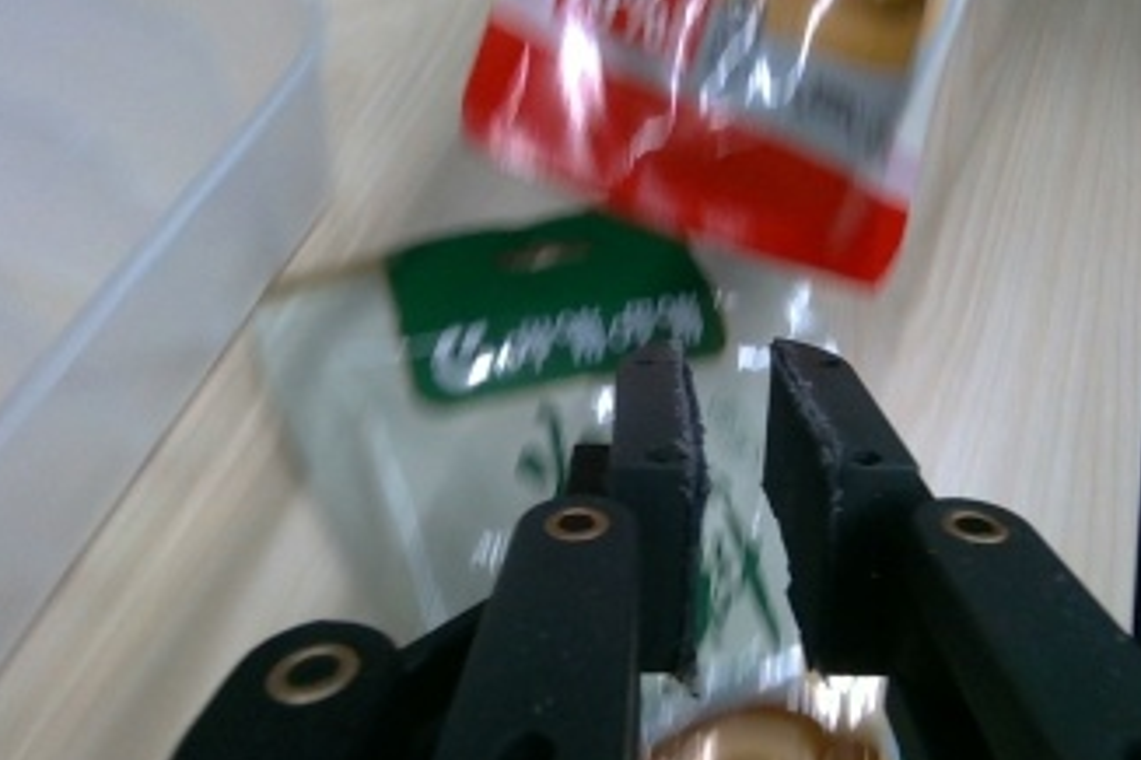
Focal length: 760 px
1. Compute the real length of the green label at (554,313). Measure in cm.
7.2cm
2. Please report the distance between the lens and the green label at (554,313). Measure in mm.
173mm
